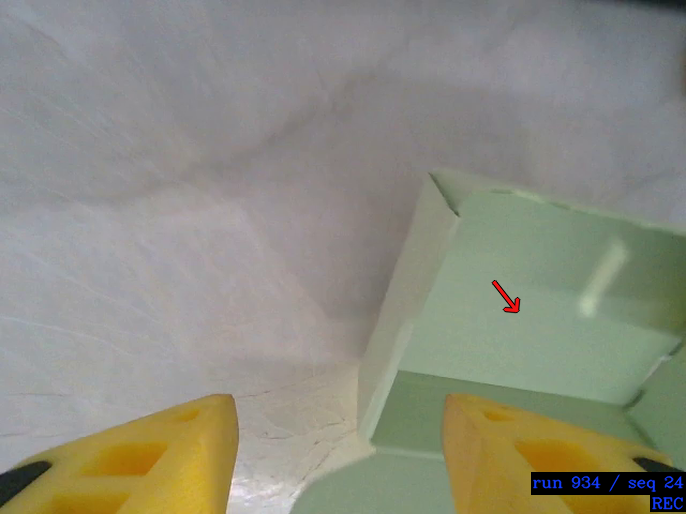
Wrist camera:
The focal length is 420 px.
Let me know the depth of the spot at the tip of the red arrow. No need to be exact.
199 millimetres

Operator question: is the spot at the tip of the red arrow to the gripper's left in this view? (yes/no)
No

